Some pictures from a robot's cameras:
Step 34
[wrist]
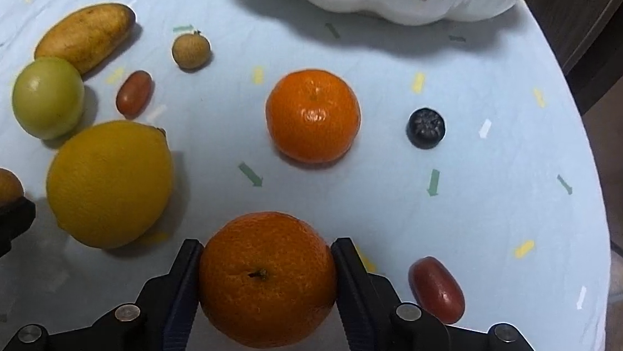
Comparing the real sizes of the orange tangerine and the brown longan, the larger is the orange tangerine.
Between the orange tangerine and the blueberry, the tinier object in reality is the blueberry.
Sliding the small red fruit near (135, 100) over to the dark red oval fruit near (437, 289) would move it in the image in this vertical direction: down.
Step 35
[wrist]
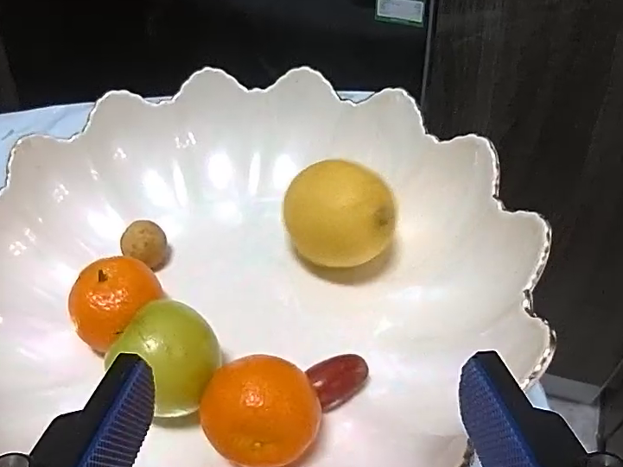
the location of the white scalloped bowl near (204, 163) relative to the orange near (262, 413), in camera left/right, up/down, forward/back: 0.05 metres to the left, 0.10 metres up and 0.14 metres forward
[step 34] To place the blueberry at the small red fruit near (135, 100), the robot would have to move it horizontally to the left in the image.
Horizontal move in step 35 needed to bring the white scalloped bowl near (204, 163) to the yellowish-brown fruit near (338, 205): right.
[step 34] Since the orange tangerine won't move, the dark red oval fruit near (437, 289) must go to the left in the image to meet it.
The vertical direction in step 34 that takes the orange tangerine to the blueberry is up.
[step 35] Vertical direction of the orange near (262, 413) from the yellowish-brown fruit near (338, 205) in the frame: down
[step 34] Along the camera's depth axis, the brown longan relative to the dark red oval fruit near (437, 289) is farther.
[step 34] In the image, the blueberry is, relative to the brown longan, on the right.
